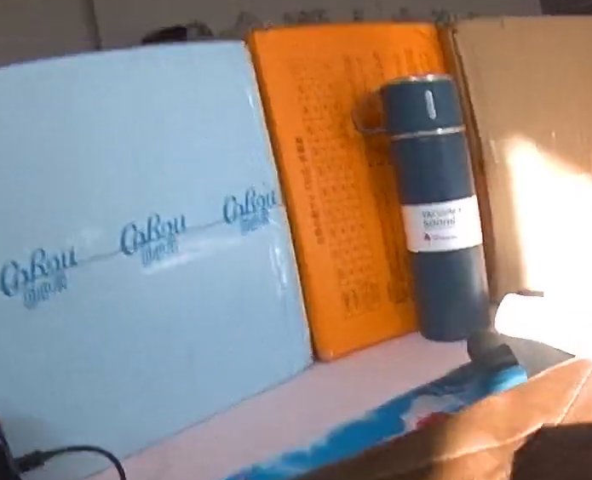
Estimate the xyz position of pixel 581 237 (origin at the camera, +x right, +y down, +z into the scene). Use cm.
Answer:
(28.3, -1.3, 59.0)

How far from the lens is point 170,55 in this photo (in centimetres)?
45.2

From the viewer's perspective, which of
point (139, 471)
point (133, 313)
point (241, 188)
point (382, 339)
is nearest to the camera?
point (139, 471)

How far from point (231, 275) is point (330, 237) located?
101mm

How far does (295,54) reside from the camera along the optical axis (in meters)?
0.520

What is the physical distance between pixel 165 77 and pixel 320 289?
0.212 m

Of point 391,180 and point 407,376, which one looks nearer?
point 407,376

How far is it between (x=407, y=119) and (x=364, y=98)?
6.9 cm

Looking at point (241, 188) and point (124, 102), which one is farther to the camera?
point (241, 188)

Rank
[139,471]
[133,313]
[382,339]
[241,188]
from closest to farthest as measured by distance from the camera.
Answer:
1. [139,471]
2. [133,313]
3. [241,188]
4. [382,339]

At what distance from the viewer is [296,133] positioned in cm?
51.8

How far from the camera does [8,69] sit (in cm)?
36.8

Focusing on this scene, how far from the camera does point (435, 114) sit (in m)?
0.498

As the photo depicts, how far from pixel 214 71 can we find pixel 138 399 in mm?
252

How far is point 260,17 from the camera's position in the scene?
13.831 ft

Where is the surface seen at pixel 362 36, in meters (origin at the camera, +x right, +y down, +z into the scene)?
(0.060, -0.187, 0.554)

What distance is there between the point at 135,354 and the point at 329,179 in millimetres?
221

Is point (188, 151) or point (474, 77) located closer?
point (188, 151)

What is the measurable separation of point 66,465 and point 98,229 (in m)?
0.154

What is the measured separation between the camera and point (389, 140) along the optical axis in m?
0.508

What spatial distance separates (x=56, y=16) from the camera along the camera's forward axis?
3.607m

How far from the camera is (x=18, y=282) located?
14.21 inches

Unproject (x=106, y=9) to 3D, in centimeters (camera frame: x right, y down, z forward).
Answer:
(-114.7, -150.7, 372.7)
